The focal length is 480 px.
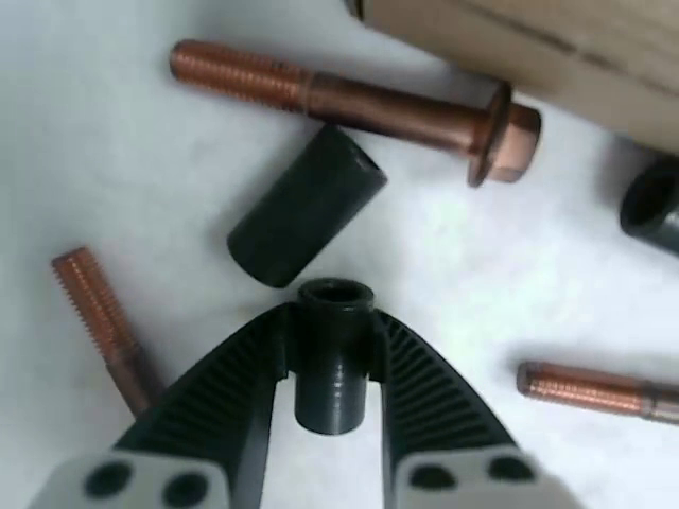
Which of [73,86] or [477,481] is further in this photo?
[73,86]

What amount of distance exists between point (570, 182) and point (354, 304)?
2.12 inches

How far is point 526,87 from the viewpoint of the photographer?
0.314 ft

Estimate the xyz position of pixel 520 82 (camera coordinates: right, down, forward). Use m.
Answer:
(0.034, -0.034, 0.095)

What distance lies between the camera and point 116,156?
0.104m

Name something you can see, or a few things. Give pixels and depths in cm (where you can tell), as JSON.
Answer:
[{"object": "threaded bolt", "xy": [102, 323], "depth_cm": 11.5}, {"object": "white counter", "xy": [447, 266], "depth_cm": 11.0}, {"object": "flanged bolt", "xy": [350, 98], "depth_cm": 9.3}, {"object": "edge sleeve", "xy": [654, 207], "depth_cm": 9.5}, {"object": "cardboard box", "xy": [530, 42]}, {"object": "held sleeve", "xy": [330, 371], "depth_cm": 11.5}]

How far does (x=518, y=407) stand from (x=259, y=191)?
84mm

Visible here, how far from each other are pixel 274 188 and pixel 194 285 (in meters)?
0.032

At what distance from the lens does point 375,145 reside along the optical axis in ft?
0.335

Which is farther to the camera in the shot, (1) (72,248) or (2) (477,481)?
(1) (72,248)

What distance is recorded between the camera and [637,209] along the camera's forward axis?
0.098m

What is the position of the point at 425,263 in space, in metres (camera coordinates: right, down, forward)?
(0.018, 0.002, 0.110)

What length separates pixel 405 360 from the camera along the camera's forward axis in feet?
0.349

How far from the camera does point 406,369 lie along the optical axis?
0.104 meters

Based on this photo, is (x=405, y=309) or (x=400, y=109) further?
(x=405, y=309)

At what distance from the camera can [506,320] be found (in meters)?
0.114

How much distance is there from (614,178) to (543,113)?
0.021 meters

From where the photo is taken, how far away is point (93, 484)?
71 mm
